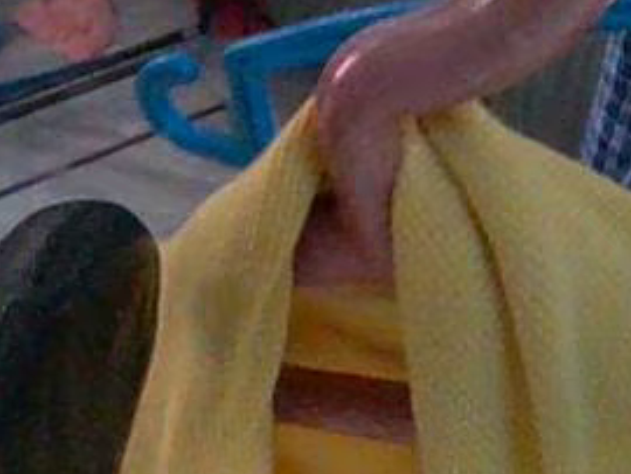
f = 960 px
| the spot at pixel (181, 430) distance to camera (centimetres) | 10.1 |
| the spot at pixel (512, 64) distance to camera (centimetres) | 7.6 |
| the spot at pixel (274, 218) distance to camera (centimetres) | 9.1 |
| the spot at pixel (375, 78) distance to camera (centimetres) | 8.1 |
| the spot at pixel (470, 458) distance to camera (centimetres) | 8.7 |
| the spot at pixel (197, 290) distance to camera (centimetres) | 9.8 |
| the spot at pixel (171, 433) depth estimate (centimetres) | 10.2 |
